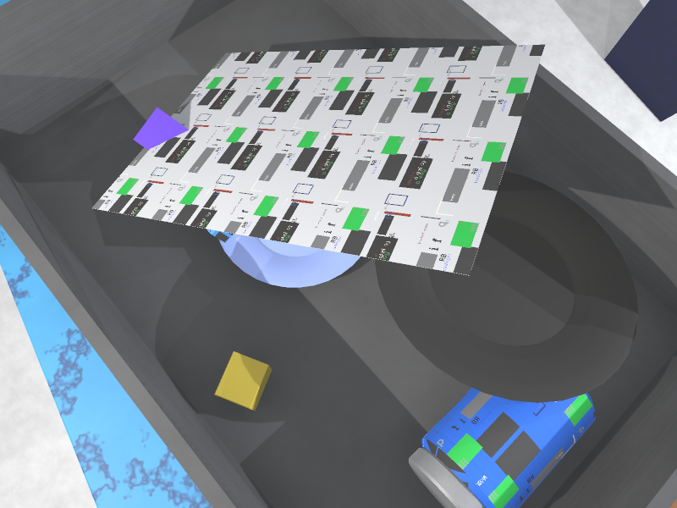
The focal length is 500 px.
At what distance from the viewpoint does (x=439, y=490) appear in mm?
352

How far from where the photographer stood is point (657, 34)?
1478 mm

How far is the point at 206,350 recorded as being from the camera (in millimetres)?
444

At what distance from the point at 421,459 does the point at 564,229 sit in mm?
232

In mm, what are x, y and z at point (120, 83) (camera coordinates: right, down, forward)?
(-230, -180, 533)

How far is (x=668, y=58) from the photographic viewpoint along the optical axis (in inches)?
58.42

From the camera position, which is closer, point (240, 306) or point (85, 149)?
point (240, 306)

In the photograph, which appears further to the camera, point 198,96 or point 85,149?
point 85,149

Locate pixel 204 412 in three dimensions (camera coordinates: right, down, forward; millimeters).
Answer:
(-113, 134, 426)

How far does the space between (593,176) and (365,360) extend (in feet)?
0.839

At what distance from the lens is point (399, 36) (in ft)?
1.703

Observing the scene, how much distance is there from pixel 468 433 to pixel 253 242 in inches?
9.74

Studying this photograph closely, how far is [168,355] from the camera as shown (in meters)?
0.441

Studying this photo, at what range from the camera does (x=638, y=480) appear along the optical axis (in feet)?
1.108

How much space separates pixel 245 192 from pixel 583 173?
11.68 inches

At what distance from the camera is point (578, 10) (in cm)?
175.4

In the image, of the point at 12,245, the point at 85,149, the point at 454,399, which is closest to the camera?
the point at 454,399

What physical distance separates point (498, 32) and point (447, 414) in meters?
0.318

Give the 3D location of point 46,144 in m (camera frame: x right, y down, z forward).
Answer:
(-0.293, -0.110, 0.505)

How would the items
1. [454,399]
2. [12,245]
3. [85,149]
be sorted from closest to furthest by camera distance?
[454,399] → [12,245] → [85,149]

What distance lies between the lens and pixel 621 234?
0.458 m

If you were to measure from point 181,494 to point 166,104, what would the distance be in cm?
37.3
